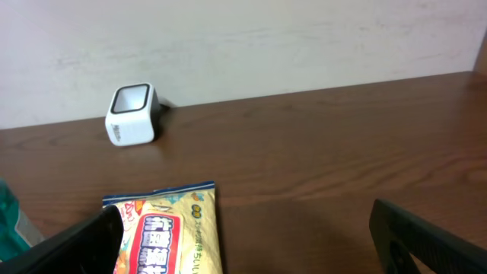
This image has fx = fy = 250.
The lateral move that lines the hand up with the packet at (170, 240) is 68 mm to the left.
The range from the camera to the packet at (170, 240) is 234 mm.
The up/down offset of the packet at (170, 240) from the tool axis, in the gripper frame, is 117 mm down.
